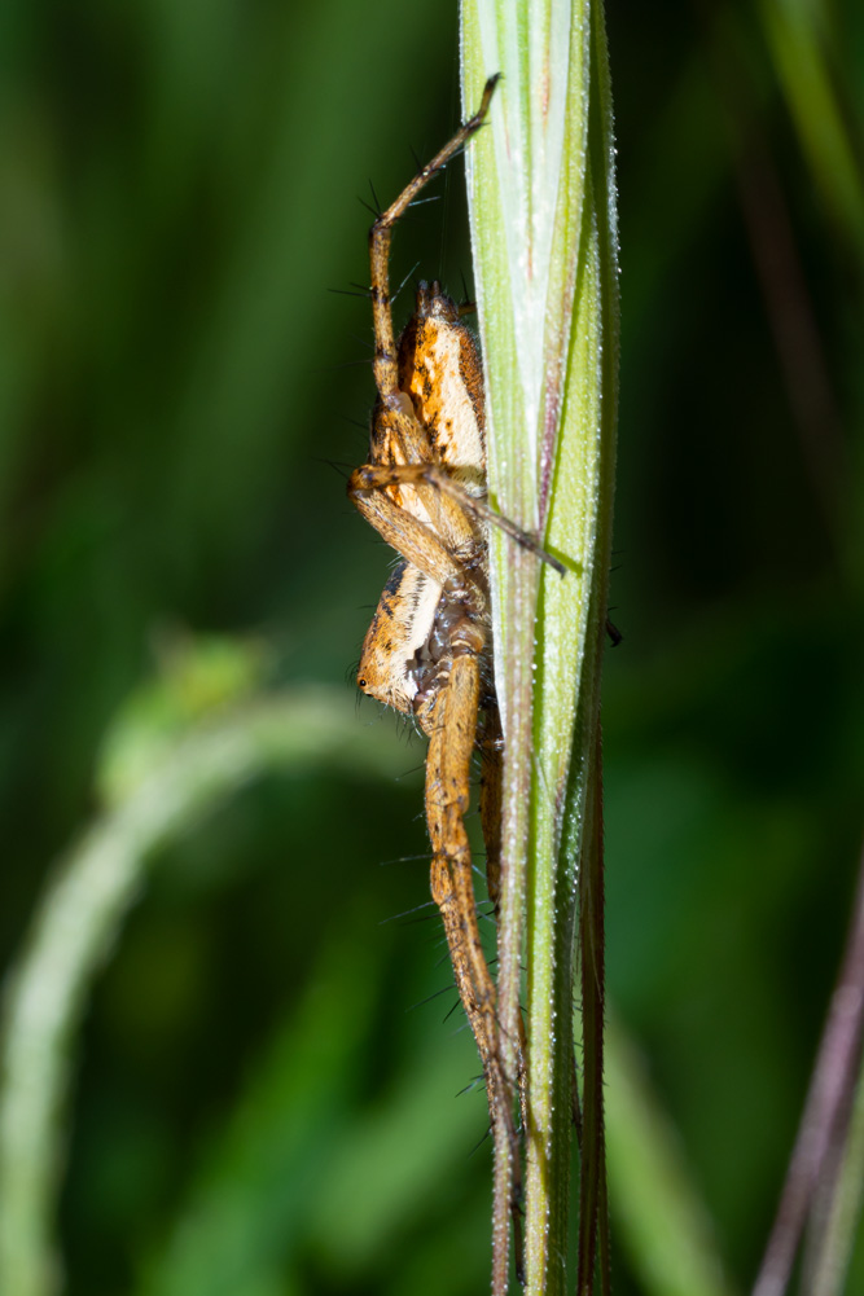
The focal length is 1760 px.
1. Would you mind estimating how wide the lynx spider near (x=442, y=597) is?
I'd put it at 0.4 centimeters.
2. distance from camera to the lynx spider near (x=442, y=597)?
Roughly 4.1 centimeters from the viewpoint.
